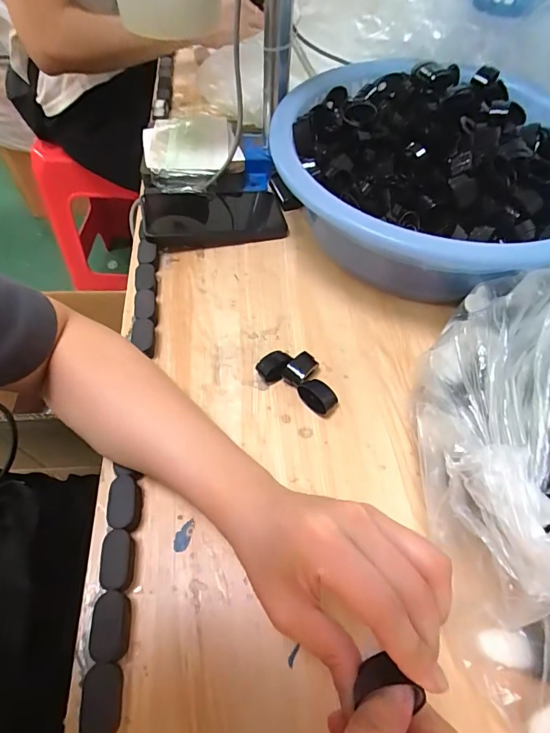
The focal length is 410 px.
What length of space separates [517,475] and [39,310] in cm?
30.4

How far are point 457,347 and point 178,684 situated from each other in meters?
0.278

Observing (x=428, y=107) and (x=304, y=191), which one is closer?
(x=304, y=191)

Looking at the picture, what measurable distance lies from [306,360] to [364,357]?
6.3 centimetres

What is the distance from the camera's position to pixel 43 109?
2.621ft

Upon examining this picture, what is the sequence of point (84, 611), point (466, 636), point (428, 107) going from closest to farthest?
1. point (466, 636)
2. point (84, 611)
3. point (428, 107)

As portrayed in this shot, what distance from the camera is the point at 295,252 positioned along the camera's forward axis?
18.93 inches

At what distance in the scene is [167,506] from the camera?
31.2 centimetres

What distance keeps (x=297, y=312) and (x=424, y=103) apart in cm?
31.2

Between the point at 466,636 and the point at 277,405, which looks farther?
the point at 277,405

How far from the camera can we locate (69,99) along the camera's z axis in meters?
0.757

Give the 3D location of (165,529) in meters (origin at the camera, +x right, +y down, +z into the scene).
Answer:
(-0.080, 0.119, 0.302)

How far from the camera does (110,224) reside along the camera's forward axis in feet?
4.285

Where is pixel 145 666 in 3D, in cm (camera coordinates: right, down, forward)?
(-8.0, 18.6, 25.6)

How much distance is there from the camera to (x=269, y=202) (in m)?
0.626

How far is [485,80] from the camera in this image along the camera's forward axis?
0.513 m

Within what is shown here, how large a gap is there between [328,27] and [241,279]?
41.9 cm

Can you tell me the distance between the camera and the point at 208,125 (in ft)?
2.032

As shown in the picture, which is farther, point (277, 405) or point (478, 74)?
point (478, 74)

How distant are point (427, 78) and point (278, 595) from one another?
23.63 inches

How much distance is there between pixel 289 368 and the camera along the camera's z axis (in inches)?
14.60

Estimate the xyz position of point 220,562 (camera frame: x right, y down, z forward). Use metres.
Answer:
(-0.038, 0.136, 0.286)

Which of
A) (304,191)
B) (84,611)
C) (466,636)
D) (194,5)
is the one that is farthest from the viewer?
(194,5)
